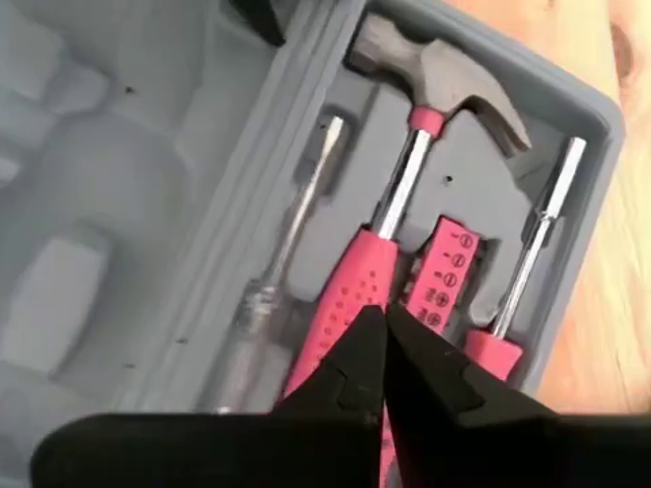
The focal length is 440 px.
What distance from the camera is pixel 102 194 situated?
0.152 m

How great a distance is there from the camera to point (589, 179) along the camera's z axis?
173 mm

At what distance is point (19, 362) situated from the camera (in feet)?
0.486

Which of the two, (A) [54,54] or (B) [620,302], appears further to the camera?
(B) [620,302]

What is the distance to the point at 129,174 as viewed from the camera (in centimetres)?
15.3

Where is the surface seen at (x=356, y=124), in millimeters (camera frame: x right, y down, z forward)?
(11, -44, 162)

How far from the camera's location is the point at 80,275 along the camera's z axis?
0.149 meters

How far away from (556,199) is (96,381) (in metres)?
0.183

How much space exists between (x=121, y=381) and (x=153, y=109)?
95 millimetres

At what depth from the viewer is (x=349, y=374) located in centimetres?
6.8

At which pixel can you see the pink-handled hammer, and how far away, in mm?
[411,176], 158 mm

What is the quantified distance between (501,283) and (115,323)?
141 mm

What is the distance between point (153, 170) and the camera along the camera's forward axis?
15.5 centimetres

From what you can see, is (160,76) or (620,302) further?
(620,302)

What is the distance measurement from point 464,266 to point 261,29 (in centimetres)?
11.3

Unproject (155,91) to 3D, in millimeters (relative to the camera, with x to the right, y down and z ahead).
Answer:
(-60, -54, 156)

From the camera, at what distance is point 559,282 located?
168 mm
